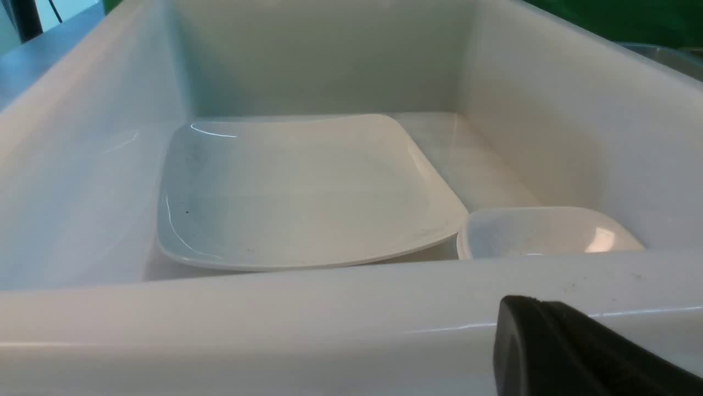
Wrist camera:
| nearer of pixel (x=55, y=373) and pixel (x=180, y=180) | pixel (x=55, y=373) |
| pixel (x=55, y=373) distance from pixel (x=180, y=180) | 34 cm |
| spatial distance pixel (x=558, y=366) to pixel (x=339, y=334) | 6 cm |
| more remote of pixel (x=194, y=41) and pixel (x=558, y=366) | pixel (x=194, y=41) |
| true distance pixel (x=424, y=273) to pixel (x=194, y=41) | 47 cm |
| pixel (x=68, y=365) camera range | 12 cm |
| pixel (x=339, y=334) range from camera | 12 cm |
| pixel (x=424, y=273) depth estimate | 14 cm |
